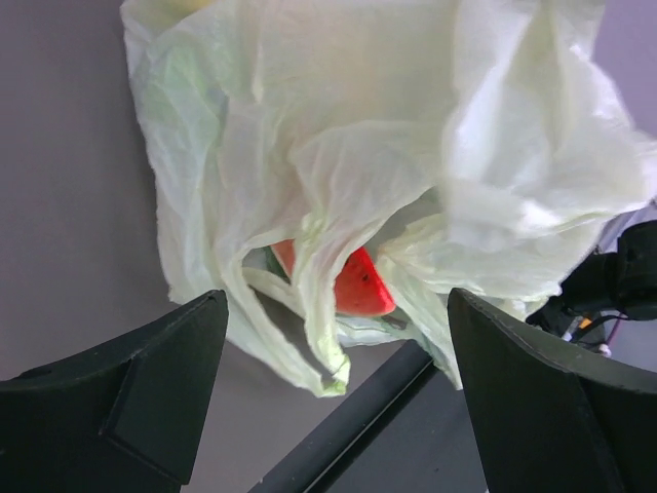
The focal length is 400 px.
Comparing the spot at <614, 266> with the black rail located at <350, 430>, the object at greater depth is the spot at <614, 266>.
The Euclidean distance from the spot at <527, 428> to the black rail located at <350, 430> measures 10.4 inches.
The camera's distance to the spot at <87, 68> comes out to 10.7 inches.
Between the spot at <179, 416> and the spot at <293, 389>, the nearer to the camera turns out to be the spot at <179, 416>.
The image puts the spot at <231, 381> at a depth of 11.1 inches.
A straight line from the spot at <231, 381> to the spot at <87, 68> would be 9.4 inches long.
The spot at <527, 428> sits 3.4 inches from the camera.
